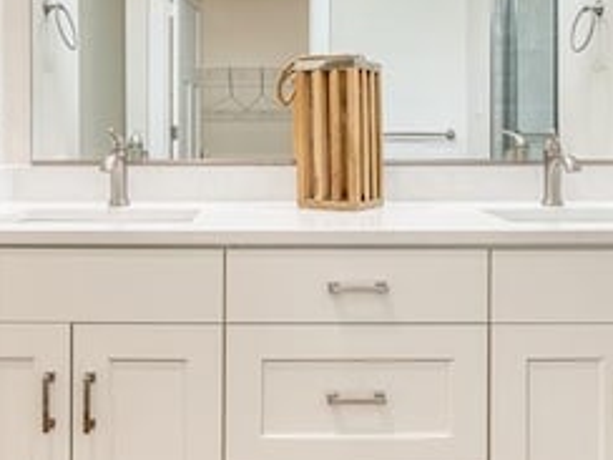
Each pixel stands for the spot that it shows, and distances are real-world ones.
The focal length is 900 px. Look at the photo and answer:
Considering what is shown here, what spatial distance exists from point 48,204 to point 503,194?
1208 mm

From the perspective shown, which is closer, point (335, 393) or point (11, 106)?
point (335, 393)

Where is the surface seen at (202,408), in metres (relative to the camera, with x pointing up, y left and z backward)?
(-0.35, 0.20, -1.80)

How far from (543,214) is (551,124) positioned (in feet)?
0.94

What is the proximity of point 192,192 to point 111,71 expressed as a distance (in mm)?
387

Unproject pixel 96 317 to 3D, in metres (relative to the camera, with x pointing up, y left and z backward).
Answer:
(-0.17, 0.41, -1.78)

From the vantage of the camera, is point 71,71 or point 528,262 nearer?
point 528,262

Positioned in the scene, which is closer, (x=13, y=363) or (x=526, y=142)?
(x=13, y=363)

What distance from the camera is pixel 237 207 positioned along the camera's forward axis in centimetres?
231

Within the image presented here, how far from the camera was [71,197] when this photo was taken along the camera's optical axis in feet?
7.82

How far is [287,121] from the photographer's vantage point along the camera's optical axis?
2.39m

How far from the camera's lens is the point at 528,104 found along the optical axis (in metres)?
2.41

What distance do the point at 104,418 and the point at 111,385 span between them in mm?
65

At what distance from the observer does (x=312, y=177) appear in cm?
227

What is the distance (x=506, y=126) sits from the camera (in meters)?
2.41

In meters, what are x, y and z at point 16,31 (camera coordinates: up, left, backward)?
(0.53, 0.78, -2.35)

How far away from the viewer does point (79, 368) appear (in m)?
1.78

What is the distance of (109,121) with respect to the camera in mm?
2378

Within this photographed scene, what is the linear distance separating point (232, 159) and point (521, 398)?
1.00m

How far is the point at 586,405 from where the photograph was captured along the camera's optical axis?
183 cm

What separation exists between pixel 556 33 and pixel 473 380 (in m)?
1.06
